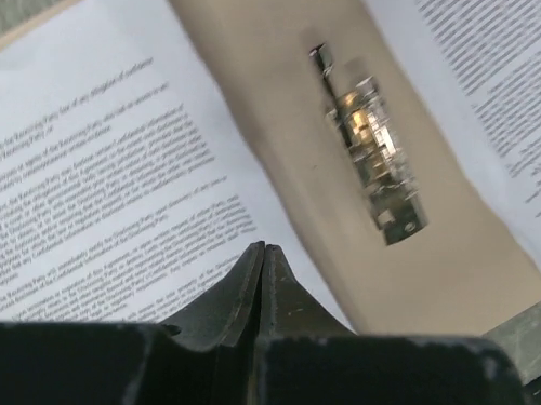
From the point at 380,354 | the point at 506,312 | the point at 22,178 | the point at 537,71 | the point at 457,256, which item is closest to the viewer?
the point at 380,354

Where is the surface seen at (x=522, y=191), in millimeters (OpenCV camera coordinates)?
(164, -7, 269)

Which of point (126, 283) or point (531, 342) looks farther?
point (531, 342)

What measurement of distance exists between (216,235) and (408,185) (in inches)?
4.69

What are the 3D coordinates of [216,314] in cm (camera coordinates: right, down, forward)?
(-1.0, 2.2, 8.4)

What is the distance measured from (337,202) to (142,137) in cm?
11.5

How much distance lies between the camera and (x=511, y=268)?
0.946ft

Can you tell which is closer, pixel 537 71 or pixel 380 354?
pixel 380 354

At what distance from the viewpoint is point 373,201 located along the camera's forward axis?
25.6 cm

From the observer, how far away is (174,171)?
0.231m

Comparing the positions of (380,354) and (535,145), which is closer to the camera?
(380,354)

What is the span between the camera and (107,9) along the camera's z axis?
20.1 cm

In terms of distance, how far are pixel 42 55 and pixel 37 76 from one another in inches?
0.40

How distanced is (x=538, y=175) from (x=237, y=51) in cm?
20.6

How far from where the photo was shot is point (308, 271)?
26.4 centimetres

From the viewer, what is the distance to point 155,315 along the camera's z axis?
0.257 metres

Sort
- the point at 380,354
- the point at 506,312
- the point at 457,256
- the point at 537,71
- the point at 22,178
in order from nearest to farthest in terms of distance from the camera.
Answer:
the point at 380,354 < the point at 22,178 < the point at 537,71 < the point at 457,256 < the point at 506,312

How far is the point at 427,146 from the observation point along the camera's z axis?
0.818ft

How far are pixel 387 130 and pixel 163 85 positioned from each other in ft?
0.412

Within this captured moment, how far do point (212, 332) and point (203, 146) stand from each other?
0.166m

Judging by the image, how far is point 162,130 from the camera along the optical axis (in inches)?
8.77

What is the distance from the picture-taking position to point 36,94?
20.9 cm

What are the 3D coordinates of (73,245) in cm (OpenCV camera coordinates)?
(-10.9, 2.4, 23.6)
